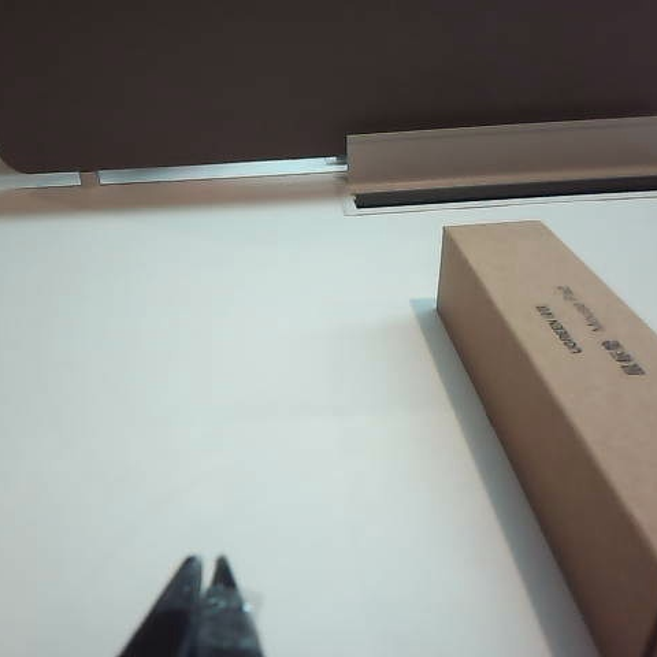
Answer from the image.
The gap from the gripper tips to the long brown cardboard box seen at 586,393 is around 22.1 centimeters.
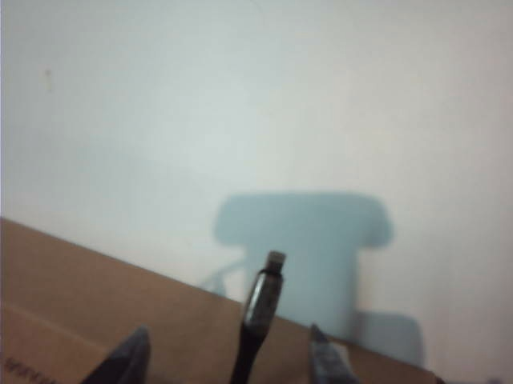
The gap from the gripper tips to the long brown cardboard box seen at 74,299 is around 9.9 centimeters.
